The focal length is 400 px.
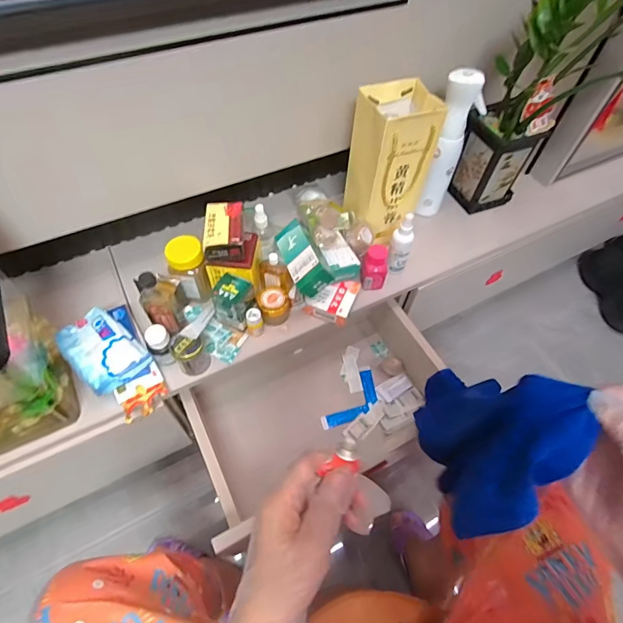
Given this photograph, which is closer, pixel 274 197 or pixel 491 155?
pixel 491 155

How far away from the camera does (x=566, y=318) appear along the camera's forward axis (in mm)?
1180

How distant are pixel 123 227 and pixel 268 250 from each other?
301 millimetres

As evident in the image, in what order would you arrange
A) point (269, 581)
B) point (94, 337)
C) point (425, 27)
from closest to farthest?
point (269, 581)
point (94, 337)
point (425, 27)

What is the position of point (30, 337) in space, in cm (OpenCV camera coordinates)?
(-38.5, 3.5, 54.1)

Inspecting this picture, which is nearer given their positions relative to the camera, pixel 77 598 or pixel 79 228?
pixel 77 598

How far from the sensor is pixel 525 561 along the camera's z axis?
1.381 ft

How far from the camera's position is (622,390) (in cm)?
29.1

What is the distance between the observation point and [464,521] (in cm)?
38.9

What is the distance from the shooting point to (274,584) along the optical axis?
0.256 metres

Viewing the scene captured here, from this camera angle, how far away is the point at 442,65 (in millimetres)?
819

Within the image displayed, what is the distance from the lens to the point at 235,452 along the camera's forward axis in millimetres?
782

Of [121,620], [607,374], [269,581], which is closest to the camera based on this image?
[269,581]

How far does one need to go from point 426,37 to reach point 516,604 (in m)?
0.963

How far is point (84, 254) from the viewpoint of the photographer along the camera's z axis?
2.550 feet

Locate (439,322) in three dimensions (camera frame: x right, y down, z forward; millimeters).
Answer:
(319, 27, 985)

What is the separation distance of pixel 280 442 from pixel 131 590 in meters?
0.404

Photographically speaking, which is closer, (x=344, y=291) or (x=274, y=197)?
(x=344, y=291)

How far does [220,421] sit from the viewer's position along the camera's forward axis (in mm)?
813

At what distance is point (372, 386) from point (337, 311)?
24.6cm

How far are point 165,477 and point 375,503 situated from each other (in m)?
0.744

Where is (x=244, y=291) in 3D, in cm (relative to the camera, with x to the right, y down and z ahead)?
(-10.8, -3.2, 63.6)

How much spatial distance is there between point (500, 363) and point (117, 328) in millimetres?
1001
